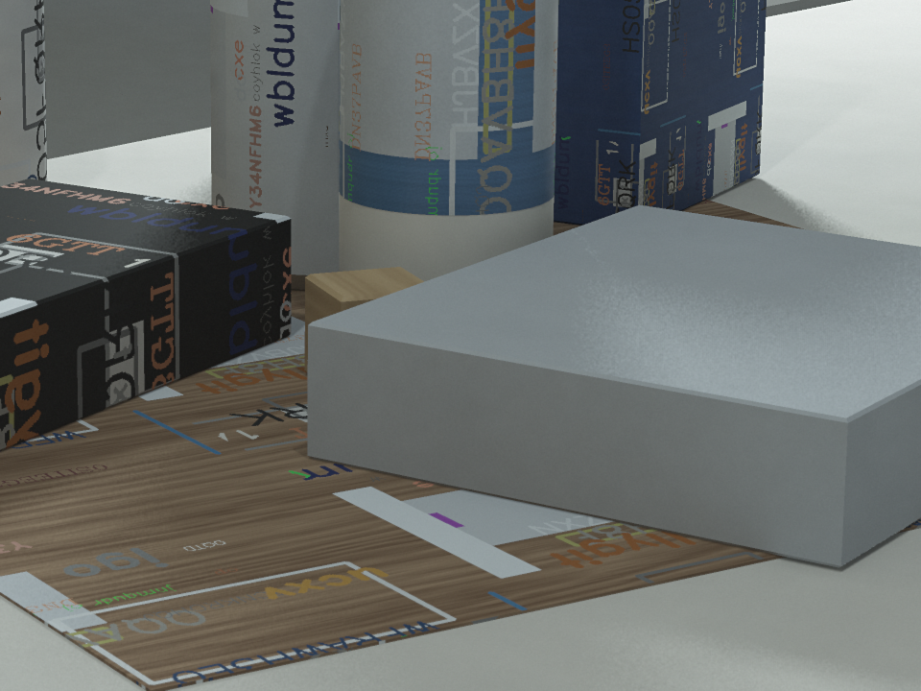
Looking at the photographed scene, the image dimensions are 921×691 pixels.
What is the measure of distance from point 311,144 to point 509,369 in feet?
0.664

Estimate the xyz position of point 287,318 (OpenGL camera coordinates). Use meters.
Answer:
(-0.048, 0.008, -0.894)

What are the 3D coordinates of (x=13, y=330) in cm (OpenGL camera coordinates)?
(-10.9, 0.4, -78.5)

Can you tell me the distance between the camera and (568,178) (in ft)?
3.394

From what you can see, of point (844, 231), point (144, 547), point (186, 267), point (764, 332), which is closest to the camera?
point (144, 547)

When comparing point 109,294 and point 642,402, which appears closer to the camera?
point 642,402

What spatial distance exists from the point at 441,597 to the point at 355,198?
214mm

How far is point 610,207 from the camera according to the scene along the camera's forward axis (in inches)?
40.55

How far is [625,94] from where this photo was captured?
1018mm

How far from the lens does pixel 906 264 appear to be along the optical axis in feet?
2.766

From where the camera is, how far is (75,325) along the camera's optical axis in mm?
807

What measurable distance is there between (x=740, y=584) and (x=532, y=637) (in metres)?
0.058

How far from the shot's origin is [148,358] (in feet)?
2.746

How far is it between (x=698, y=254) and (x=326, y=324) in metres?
0.123

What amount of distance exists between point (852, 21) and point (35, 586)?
82.5 cm

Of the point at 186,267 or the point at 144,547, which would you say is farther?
the point at 186,267

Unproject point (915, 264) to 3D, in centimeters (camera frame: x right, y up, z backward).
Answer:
(12.0, 2.1, -84.3)

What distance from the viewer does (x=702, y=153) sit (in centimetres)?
106.8

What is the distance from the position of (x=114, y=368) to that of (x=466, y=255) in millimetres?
106

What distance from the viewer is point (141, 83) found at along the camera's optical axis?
514.2cm

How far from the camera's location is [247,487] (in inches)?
30.04

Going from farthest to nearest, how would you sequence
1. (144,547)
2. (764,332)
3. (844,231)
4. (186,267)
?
1. (844,231)
2. (186,267)
3. (764,332)
4. (144,547)
